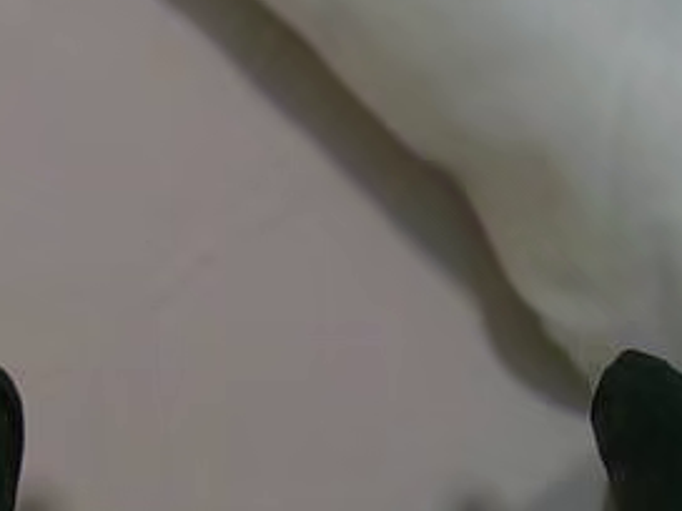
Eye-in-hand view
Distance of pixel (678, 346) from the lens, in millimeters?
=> 166
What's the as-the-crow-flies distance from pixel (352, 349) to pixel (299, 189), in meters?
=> 0.038
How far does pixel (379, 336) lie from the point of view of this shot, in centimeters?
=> 19.8
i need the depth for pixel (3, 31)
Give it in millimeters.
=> 226
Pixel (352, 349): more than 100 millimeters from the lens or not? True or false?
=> True.
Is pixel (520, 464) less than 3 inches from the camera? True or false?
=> False.
